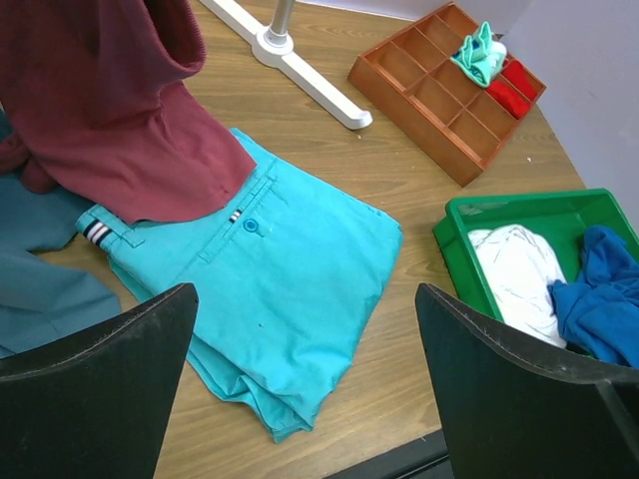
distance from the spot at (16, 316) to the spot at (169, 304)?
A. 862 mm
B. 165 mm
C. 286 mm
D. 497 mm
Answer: C. 286 mm
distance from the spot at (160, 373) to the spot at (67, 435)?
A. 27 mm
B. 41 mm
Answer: B. 41 mm
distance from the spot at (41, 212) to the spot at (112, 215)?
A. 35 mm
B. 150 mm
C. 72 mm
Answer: C. 72 mm
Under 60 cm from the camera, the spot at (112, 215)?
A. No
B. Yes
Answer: B. Yes
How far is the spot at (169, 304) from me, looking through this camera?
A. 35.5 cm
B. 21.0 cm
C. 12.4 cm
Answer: C. 12.4 cm
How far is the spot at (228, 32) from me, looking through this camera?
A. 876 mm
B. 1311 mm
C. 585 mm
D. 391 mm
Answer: C. 585 mm
